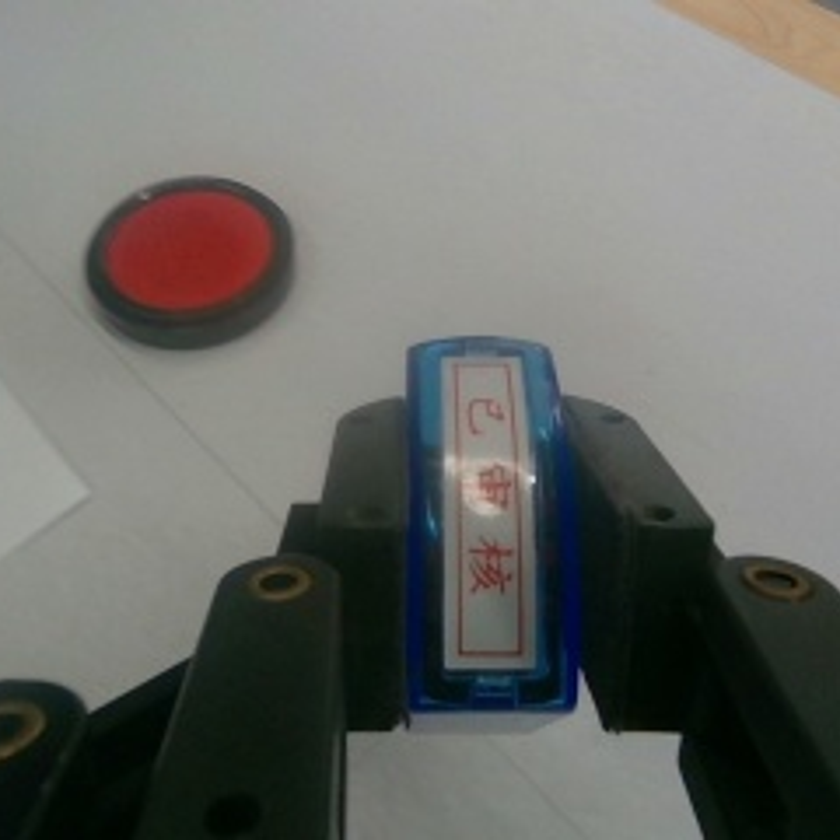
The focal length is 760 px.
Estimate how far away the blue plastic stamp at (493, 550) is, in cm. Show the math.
True size ≈ 4.9 cm
Opposite edges: (493, 341), (493, 719)
Size in the image = 719 - 341 = 378 px
Distance from the camera = focal length · true size / size in the image = 760 · 4.9 / 378 = 9.9 cm
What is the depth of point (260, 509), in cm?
21.6
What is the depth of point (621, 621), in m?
0.077
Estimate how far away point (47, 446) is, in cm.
22.6
